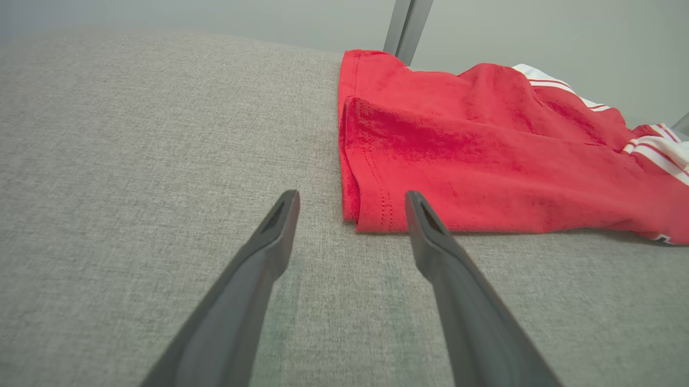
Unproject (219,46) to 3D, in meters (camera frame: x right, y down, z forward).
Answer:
(-0.140, -0.148, 0.282)

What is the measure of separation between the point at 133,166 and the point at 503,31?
0.737m

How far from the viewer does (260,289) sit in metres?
0.069

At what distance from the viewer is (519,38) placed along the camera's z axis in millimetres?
606

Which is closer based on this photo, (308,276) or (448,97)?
(308,276)

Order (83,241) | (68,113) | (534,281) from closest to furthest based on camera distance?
(83,241) → (534,281) → (68,113)

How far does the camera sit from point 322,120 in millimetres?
210

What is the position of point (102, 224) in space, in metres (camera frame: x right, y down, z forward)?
(-0.121, 0.022, 0.124)

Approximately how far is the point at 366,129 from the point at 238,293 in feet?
0.424

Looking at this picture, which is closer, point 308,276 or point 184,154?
point 308,276

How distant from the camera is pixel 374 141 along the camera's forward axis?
0.172 metres

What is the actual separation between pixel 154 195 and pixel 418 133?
0.526 feet

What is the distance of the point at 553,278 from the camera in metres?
0.150

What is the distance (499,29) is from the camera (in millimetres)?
591

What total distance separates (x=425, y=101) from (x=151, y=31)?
0.311 metres

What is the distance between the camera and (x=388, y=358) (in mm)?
111

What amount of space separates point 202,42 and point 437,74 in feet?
0.865

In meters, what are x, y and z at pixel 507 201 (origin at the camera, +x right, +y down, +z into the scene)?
(0.099, 0.012, 0.162)

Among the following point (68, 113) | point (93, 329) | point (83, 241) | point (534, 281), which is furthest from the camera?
point (68, 113)

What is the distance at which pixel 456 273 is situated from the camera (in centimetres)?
7.0

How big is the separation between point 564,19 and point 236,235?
32.01 inches

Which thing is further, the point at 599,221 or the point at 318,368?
the point at 599,221

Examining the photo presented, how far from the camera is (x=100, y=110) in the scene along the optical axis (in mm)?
176
